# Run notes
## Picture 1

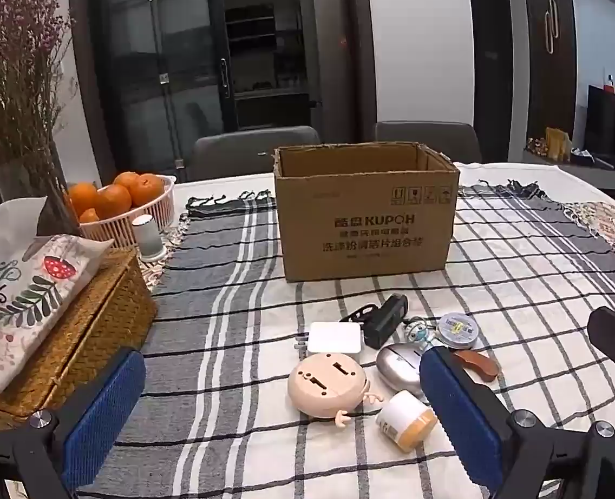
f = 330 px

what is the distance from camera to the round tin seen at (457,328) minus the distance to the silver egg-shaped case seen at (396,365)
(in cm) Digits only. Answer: 4.3
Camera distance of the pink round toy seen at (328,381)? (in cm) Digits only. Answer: 26.9
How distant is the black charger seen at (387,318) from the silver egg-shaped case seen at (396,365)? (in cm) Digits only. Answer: 6.4
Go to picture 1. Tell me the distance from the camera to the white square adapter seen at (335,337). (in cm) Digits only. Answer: 33.1
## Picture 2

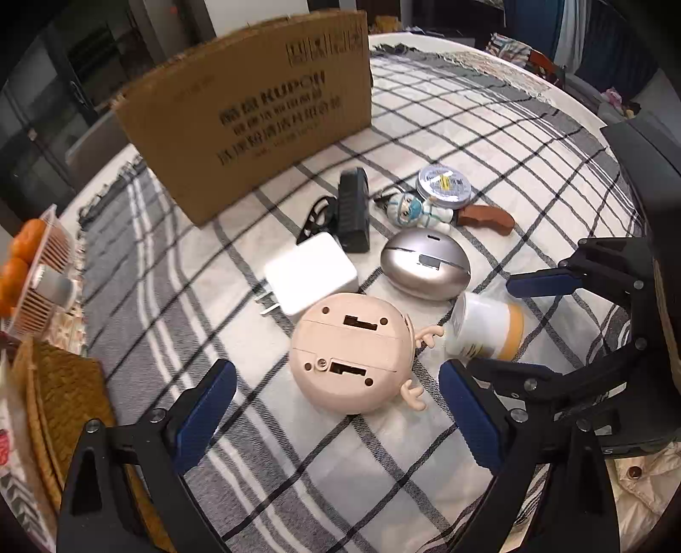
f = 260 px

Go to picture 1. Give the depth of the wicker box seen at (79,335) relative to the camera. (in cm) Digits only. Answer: 24.0
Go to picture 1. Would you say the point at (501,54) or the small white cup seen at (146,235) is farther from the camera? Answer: point at (501,54)
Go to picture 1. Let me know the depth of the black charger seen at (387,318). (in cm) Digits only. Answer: 34.2
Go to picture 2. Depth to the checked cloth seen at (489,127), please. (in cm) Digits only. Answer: 26.1
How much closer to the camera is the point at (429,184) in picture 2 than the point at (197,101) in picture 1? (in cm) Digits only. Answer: 138.3
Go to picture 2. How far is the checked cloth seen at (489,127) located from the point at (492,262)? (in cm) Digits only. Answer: 23.0
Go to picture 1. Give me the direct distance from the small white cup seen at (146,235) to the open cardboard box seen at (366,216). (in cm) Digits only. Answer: 35.1
